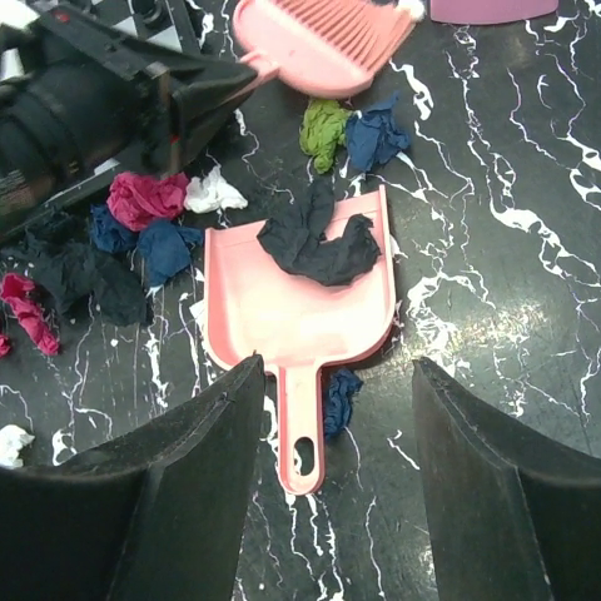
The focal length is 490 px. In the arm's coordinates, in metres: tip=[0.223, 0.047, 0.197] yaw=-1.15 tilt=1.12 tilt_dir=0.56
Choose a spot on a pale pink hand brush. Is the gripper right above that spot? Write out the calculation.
Pale pink hand brush: at (331, 46)
Spot straight below the gripper: (416, 398)
Gap right in the picture: about -0.053 m
Gap up in the picture: about 0.266 m
Picture right, in the arm's axes = (cos(yaw), sin(yaw)) = (cos(-1.15), sin(-1.15)) = (0.408, -0.913)
Picture up, in the arm's axes = (-sin(yaw), cos(yaw)) = (0.913, 0.408)
Move = gap right * picture right + gap up * picture up = -0.053 * (0.408, -0.913) + 0.266 * (0.913, 0.408) = (0.221, 0.157) m
Goal = tip + move = (0.223, 0.047) + (0.221, 0.157) = (0.444, 0.204) m
Length of the move = sqrt(0.221^2 + 0.157^2) = 0.271 m
Lined up (within 0.02 m)? 0.271 >= 0.02, so no
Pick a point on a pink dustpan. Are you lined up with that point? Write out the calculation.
Pink dustpan: at (306, 326)
Spot straight below the gripper: (416, 398)
Gap right in the picture: about -0.077 m
Gap up in the picture: about 0.052 m
Picture right, in the arm's axes = (cos(yaw), sin(yaw)) = (cos(-1.15), sin(-1.15)) = (0.408, -0.913)
Picture up, in the arm's axes = (-sin(yaw), cos(yaw)) = (0.913, 0.408)
Move = gap right * picture right + gap up * picture up = -0.077 * (0.408, -0.913) + 0.052 * (0.913, 0.408) = (0.016, 0.092) m
Goal = tip + move = (0.223, 0.047) + (0.016, 0.092) = (0.239, 0.139) m
Length of the move = sqrt(0.016^2 + 0.092^2) = 0.093 m
Lined up (within 0.02 m)? 0.093 >= 0.02, so no
